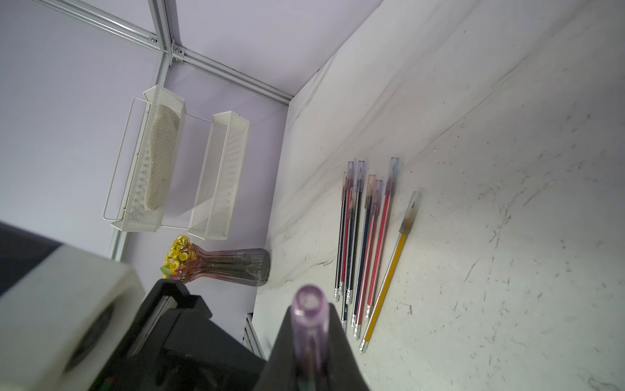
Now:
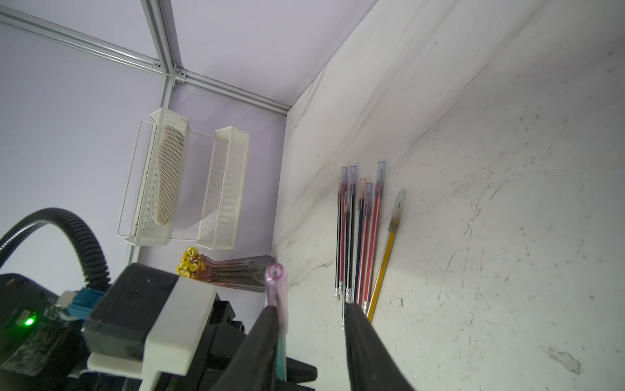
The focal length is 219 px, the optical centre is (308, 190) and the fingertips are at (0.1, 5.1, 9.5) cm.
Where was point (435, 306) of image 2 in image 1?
[450, 317]
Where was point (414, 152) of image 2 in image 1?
[433, 149]
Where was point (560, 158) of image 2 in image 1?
[616, 165]
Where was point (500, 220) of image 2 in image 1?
[535, 229]
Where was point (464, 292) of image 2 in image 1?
[486, 306]
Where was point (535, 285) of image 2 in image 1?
[576, 305]
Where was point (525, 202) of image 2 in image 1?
[568, 212]
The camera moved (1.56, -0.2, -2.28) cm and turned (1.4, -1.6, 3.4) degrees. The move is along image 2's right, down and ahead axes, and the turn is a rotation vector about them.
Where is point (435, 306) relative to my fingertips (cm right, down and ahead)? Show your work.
Match in image 1: (450, 317)
Lens distortion: small
Corrected for the turn = (450, 317) rotated by (-1.4, 1.6, -3.4) degrees = (469, 318)
Parallax in x = 469 - 435 = 34 px
Pixels from centre = 469 - 308 = 161 px
Depth = (focal length * move right - pixels from centre * move ahead) / parallax = (219 * 1.56 - 161 * (-2.28)) / 34 = (341.64 - (-367.08)) / 34 = 708.72 / 34 = 20.8 cm
Right of the camera: about 12.0 cm
Down from the camera: about 10.3 cm
Offset = (right, down, depth) - fingertips = (12.0, 10.3, 20.8) - (0.1, 5.1, 9.5) = (11.9, 5.2, 11.3) cm
Between the fingers? no
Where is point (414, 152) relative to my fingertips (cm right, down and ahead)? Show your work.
Match in image 1: (433, 149)
Lens distortion: small
Corrected for the turn = (433, 149) rotated by (-1.4, 1.6, -3.4) degrees = (438, 146)
Parallax in x = 438 - 414 = 24 px
Pixels from centre = 438 - 308 = 130 px
Depth = (focal length * move right - pixels from centre * move ahead) / parallax = (219 * 1.56 - 130 * (-2.28)) / 24 = (341.64 - (-296.4)) / 24 = 638.04 / 24 = 26.6 cm
Right of the camera: about 12.8 cm
Down from the camera: about -4.4 cm
Offset = (right, down, depth) - fingertips = (12.8, -4.4, 26.6) - (0.1, 5.1, 9.5) = (12.7, -9.5, 17.1) cm
Between the fingers? no
